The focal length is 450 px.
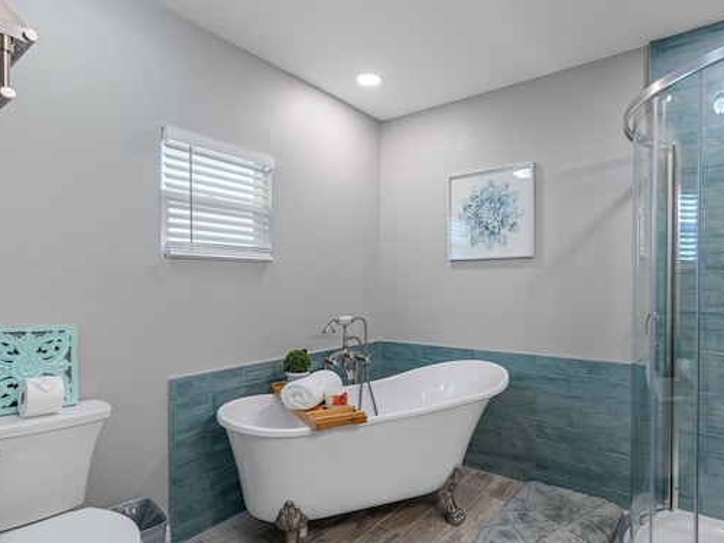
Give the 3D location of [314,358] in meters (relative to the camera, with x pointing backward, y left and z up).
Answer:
(-2.98, 0.30, -0.57)

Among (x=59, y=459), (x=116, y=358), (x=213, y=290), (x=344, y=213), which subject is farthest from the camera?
(x=344, y=213)

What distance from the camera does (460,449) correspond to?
2328mm

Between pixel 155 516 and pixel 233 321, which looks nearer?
pixel 155 516

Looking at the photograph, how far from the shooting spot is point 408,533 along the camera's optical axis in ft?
7.39

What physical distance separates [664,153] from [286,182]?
6.69ft

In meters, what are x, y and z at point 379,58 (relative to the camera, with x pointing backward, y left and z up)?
(-2.66, -0.11, 1.23)

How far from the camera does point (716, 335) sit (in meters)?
2.11

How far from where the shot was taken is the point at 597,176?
2600mm

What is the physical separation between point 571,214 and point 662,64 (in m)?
0.91

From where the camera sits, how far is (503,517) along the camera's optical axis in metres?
2.33

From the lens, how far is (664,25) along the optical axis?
2.23m

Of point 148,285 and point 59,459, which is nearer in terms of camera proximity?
point 59,459

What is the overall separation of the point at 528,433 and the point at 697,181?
1.74 m

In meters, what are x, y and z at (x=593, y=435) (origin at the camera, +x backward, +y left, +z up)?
(-2.55, -1.37, -0.97)

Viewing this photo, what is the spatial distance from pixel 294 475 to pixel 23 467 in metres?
0.95

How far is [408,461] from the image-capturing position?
7.10 feet

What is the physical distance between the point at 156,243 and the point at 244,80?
1076 millimetres

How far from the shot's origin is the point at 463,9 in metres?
2.17

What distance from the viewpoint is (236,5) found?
2.25 m

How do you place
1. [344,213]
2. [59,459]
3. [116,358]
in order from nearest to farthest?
[59,459] → [116,358] → [344,213]

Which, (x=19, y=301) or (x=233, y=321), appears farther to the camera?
(x=233, y=321)

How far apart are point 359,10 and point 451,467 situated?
7.64 ft
